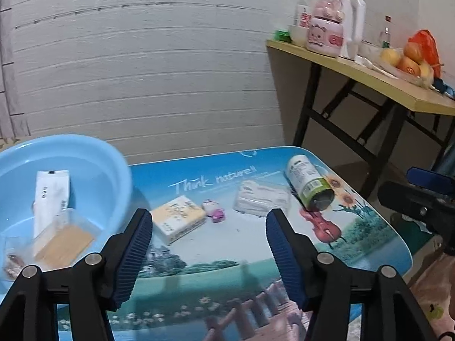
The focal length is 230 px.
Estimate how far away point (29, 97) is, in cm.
61.6
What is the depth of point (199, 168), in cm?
40.9
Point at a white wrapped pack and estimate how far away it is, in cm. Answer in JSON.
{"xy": [260, 199], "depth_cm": 31.7}
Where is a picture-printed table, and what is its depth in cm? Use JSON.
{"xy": [209, 312], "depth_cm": 19.0}
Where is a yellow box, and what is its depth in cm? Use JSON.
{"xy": [177, 218], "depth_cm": 27.2}
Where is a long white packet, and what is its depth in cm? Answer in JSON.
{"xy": [49, 199], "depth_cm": 25.1}
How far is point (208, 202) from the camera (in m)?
0.307
